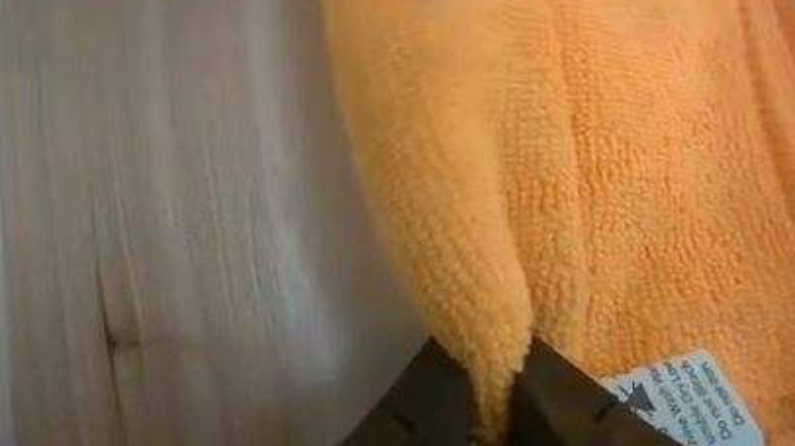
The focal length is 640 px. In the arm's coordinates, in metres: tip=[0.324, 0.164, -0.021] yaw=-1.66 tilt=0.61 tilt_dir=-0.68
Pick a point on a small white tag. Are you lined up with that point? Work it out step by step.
Small white tag: pixel (680, 394)
Going straight down, the gripper lands at: (466, 348)
Offset right in the image ≈ 0.039 m
Offset up in the image ≈ -0.009 m
Image right, in the arm's axes = (cos(yaw), sin(yaw)) = (cos(-1.66), sin(-1.66)) = (-0.089, -0.996)
Image up, in the arm's axes = (-sin(yaw), cos(yaw)) = (0.996, -0.089)
Move = offset right * image right + offset up * image up = 0.039 * (-0.089, -0.996) + (-0.009) * (0.996, -0.089) = (-0.012, -0.038) m
New position = tip + move = (0.324, 0.164) + (-0.012, -0.038) = (0.312, 0.126) m
Distance to move = sqrt((-0.012)^2 + (-0.038)^2) = 0.040 m
Lined up (within 0.02 m)? 0.040 >= 0.02, so no
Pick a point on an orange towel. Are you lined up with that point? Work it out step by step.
Orange towel: pixel (627, 196)
Going straight down, the gripper lands at: (466, 348)
Offset right in the image ≈ 0.036 m
Offset up in the image ≈ 0.029 m
Image right, in the arm's axes = (cos(yaw), sin(yaw)) = (cos(-1.66), sin(-1.66)) = (-0.089, -0.996)
Image up, in the arm's axes = (-sin(yaw), cos(yaw)) = (0.996, -0.089)
Move = offset right * image right + offset up * image up = 0.036 * (-0.089, -0.996) + 0.029 * (0.996, -0.089) = (0.026, -0.038) m
New position = tip + move = (0.324, 0.164) + (0.026, -0.038) = (0.350, 0.126) m
Distance to move = sqrt(0.026^2 + (-0.038)^2) = 0.046 m
Lined up (within 0.02 m)? 0.046 >= 0.02, so no
